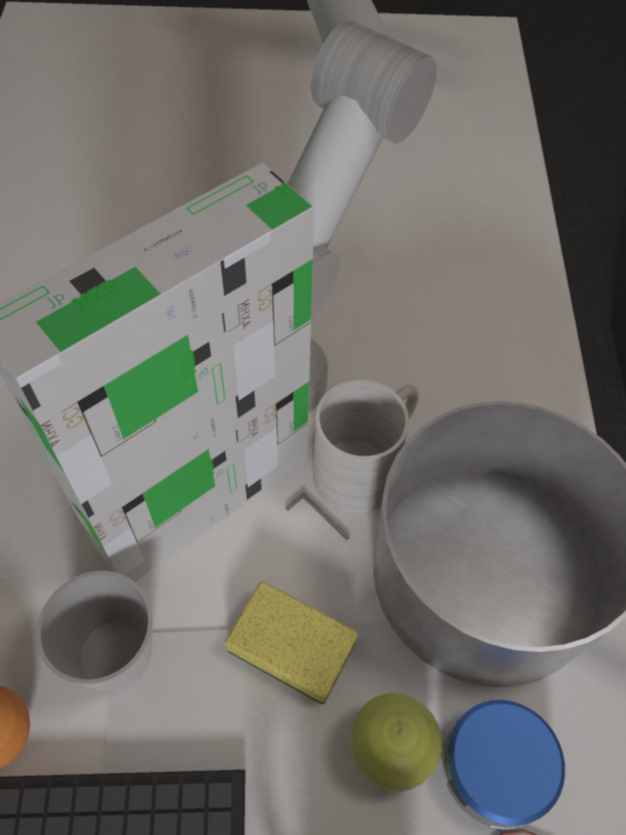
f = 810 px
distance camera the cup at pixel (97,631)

Roughly 0.66m

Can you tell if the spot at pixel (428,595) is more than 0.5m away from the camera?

Yes

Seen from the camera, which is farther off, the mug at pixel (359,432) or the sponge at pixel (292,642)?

The mug

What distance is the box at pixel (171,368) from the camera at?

Roughly 0.50m

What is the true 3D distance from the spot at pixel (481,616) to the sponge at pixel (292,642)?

Roughly 0.16m

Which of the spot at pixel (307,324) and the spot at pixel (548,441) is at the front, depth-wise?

The spot at pixel (307,324)

